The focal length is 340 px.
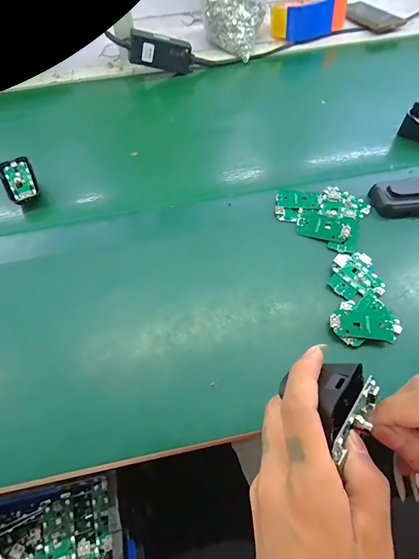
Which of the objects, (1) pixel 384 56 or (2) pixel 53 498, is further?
(1) pixel 384 56

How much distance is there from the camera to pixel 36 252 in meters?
0.426

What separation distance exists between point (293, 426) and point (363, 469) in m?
0.048

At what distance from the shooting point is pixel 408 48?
29.23 inches

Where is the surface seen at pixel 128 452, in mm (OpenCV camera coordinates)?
(-75, 161, 315)

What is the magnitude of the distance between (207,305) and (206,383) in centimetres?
8.6

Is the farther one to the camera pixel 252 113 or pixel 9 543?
pixel 252 113

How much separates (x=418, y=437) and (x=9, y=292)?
0.416 meters

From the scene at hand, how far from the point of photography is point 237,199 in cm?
46.9

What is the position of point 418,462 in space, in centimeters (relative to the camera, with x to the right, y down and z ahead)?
(11.4, 10.0, 18.5)

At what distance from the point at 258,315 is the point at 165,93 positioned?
21.49 inches

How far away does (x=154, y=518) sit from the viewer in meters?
0.430

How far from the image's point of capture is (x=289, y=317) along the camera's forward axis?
0.376m

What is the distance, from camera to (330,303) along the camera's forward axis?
15.02 inches

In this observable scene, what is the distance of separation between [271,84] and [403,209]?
1.619 feet

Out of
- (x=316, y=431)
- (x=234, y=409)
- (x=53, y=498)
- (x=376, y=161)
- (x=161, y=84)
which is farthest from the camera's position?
(x=161, y=84)

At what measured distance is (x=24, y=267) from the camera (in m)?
0.415

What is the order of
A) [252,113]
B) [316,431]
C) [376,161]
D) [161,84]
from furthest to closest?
[252,113], [161,84], [376,161], [316,431]

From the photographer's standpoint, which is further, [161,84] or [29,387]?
[161,84]

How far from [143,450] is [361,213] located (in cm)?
38.3

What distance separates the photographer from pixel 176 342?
1.194 feet

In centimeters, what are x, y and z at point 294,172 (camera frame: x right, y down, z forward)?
(20.8, -26.3, 83.0)

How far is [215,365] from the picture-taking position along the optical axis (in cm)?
35.4
